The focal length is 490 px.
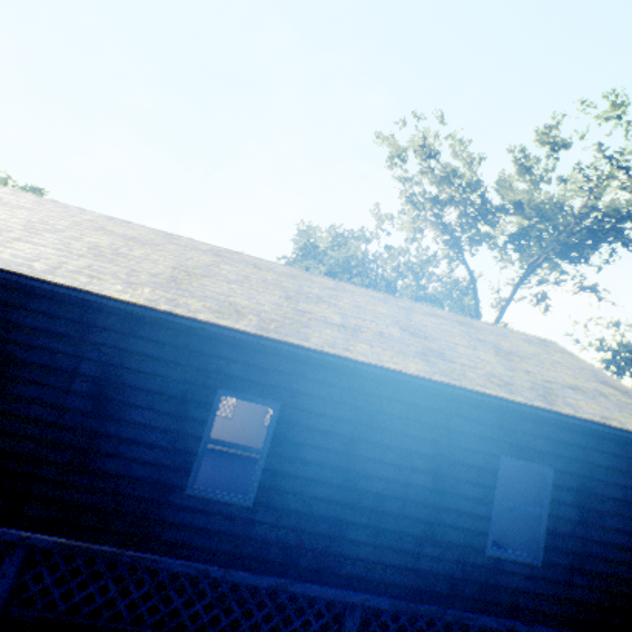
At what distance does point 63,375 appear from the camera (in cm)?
831

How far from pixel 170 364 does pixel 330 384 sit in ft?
8.53

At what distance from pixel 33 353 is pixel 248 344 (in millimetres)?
3179

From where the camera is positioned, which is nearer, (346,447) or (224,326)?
(224,326)

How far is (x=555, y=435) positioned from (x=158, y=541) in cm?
679

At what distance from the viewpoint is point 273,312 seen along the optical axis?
28.4 feet

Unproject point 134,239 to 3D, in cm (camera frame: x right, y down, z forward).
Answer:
(-395, -176, 1147)

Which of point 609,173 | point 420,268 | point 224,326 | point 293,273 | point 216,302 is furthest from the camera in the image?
point 420,268

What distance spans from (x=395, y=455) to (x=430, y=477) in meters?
0.72

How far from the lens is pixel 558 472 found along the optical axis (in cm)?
884

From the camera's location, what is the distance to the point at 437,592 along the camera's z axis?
850 cm

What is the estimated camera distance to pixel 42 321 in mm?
8348

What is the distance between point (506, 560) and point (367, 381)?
3811 millimetres

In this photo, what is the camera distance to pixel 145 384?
8393 mm

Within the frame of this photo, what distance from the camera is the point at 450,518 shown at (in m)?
8.61

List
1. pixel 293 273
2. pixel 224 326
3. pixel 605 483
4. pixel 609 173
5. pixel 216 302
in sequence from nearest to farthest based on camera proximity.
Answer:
1. pixel 224 326
2. pixel 216 302
3. pixel 605 483
4. pixel 293 273
5. pixel 609 173

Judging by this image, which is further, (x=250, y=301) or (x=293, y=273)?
(x=293, y=273)

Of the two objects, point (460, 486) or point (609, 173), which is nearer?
point (460, 486)

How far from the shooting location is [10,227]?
30.7 feet

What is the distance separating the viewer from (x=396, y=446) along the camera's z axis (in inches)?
340

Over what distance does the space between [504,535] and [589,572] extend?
16.4 ft

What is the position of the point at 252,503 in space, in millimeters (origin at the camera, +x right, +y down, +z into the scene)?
(-926, 2861, 8368)

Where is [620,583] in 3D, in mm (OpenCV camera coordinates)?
(5399, 4685, 8760)
